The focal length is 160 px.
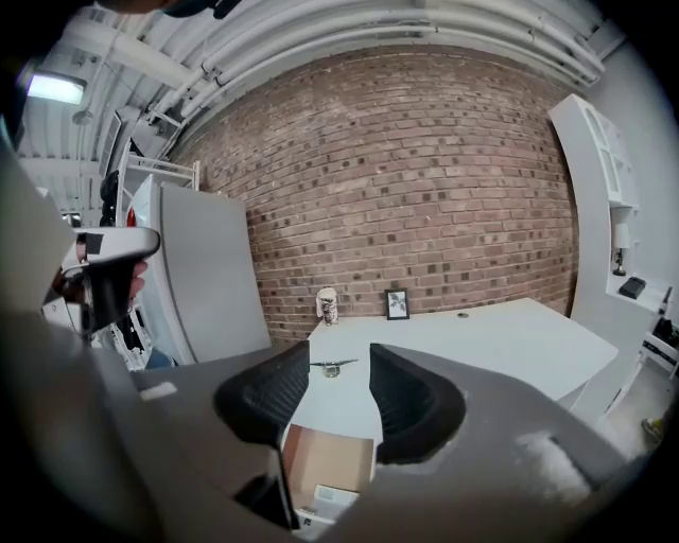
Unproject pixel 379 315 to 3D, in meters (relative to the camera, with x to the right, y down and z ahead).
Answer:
(0.210, 0.251, 0.799)

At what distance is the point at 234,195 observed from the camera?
89.8 cm

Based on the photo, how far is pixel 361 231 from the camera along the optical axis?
75.4 centimetres

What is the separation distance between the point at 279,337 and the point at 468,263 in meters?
1.182

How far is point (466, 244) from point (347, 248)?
1.899 feet

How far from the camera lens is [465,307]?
26.80 inches

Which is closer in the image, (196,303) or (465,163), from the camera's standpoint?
(196,303)

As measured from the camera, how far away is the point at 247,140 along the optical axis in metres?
0.815

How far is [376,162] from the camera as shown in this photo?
26.76 inches

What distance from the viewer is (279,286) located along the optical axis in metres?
0.919

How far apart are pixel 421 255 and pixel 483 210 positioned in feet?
1.270

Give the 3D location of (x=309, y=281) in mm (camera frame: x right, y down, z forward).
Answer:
(-160, 79, 864)

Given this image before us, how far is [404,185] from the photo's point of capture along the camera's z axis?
669 millimetres

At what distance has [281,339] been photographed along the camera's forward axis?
3.251 feet

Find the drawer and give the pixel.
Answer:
[330, 457]

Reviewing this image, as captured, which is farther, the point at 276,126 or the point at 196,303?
the point at 276,126

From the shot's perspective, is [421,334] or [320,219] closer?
[421,334]

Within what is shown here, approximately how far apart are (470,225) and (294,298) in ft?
3.278
